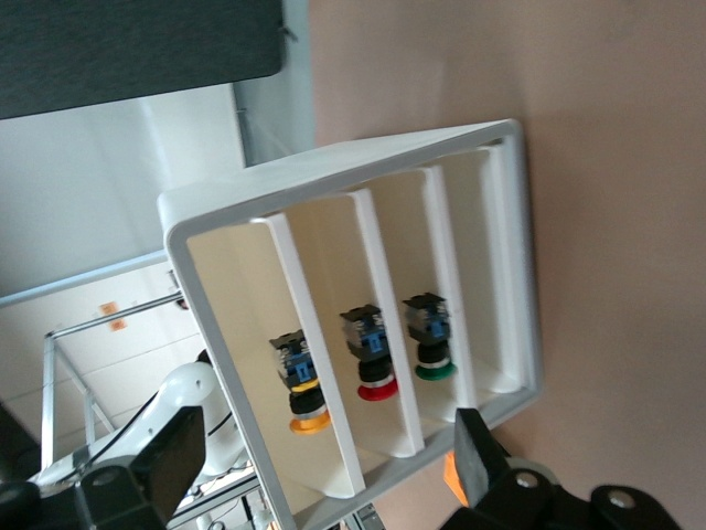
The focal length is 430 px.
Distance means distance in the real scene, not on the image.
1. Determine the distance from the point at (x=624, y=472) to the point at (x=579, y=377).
About 9.0 centimetres.
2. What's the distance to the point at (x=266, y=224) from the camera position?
About 28.8 centimetres.
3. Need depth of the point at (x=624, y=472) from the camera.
About 38.0 centimetres.
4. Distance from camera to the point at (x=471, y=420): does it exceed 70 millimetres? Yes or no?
Yes.
